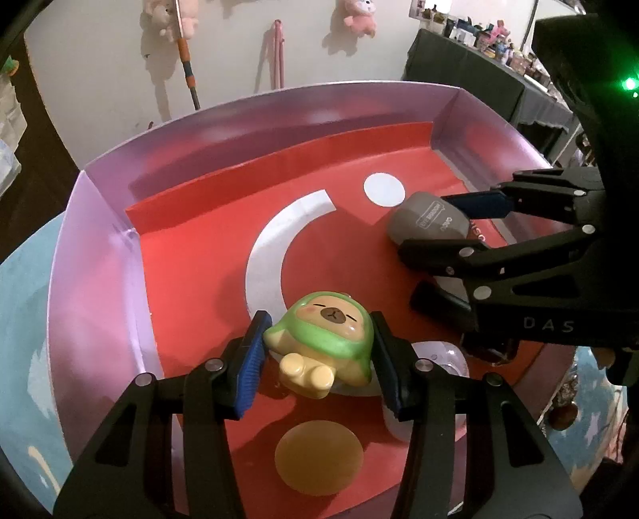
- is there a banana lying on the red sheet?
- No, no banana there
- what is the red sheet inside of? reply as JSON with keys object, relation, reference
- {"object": "red sheet", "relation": "in", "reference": "pinkish-purple bin"}
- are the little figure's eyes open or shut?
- Shut
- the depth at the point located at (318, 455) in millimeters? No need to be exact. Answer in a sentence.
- Relative to the camera, the point located at (318, 455) sits at a depth of 78 millimetres.
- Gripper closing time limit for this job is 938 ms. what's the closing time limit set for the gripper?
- The gripper closing time limit is 938 ms.
